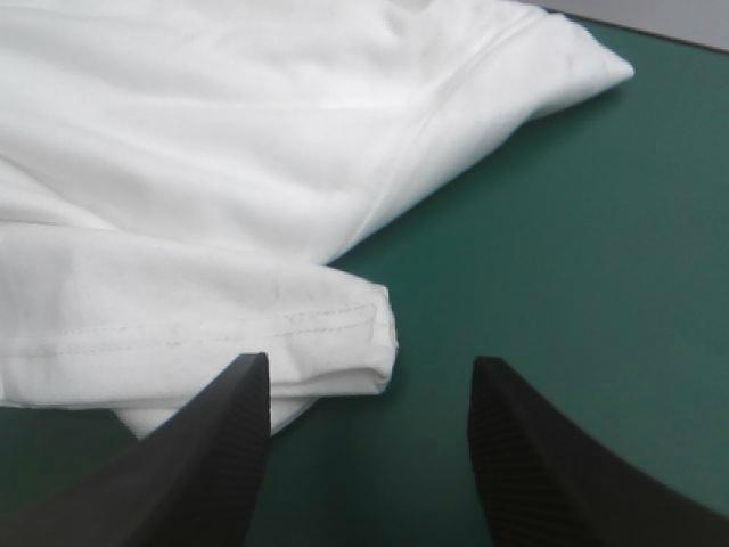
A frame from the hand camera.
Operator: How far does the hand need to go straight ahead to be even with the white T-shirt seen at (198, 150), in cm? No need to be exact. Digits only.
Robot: 10
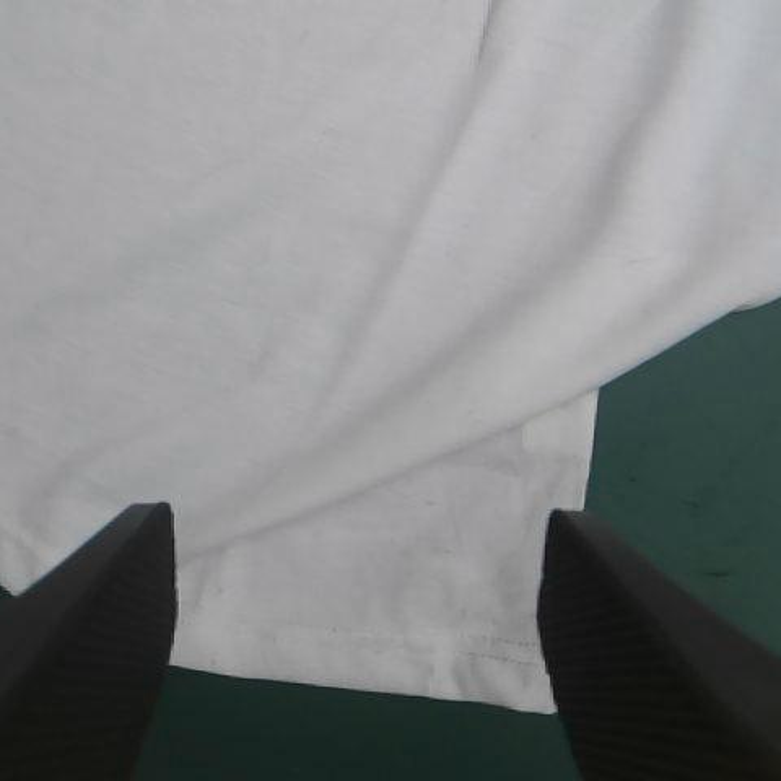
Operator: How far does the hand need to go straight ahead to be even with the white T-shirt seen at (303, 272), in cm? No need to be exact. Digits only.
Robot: 16
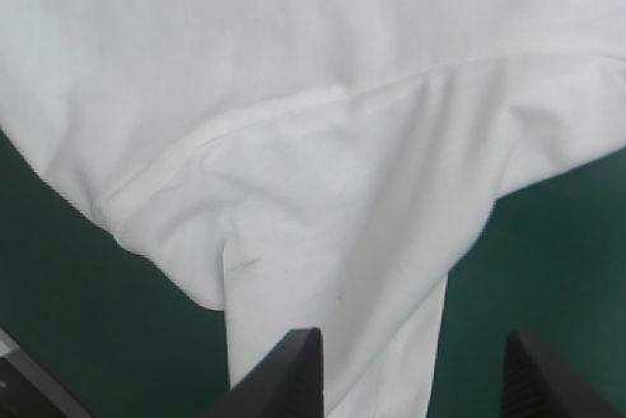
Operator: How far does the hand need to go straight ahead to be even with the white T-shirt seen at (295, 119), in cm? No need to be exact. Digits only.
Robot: 12
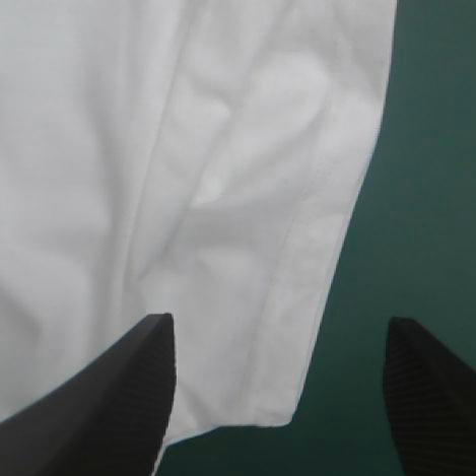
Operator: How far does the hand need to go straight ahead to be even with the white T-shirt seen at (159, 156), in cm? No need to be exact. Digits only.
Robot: 8
